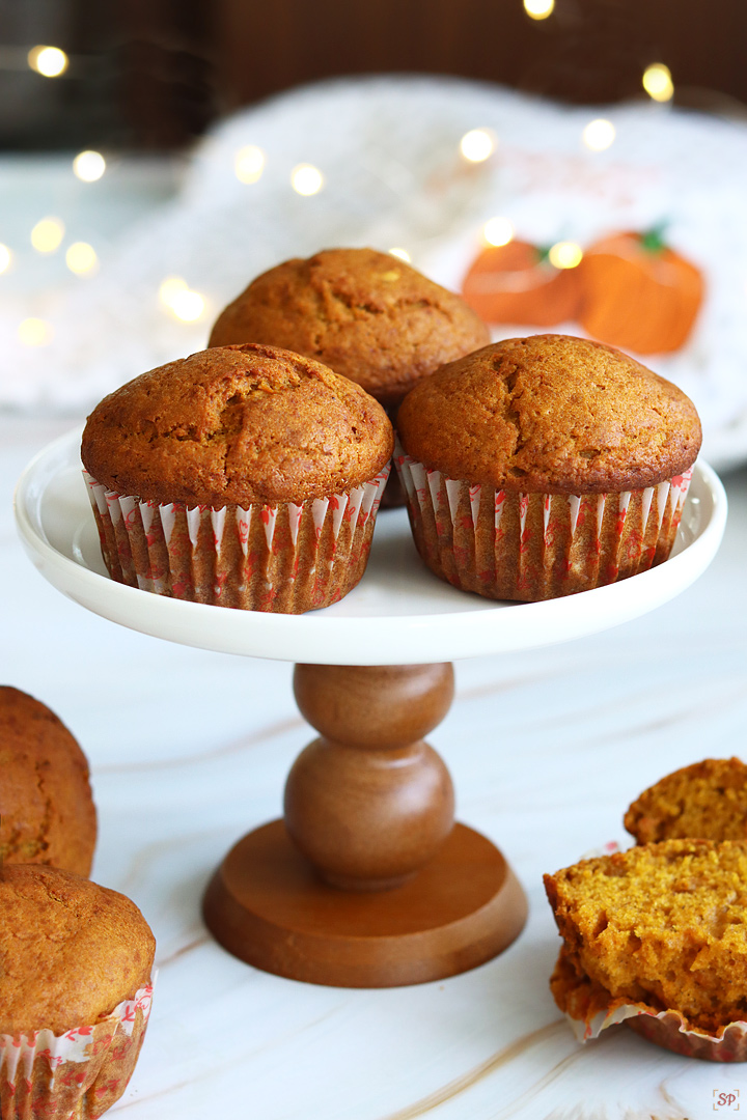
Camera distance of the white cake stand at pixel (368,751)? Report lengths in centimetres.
48.1
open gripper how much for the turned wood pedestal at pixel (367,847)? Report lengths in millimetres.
81
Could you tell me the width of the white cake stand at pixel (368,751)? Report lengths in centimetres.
16.4
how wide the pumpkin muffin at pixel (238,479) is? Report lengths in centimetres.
6.6
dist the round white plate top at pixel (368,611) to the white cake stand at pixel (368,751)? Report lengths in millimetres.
64
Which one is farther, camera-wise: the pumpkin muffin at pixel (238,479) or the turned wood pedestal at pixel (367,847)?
turned wood pedestal
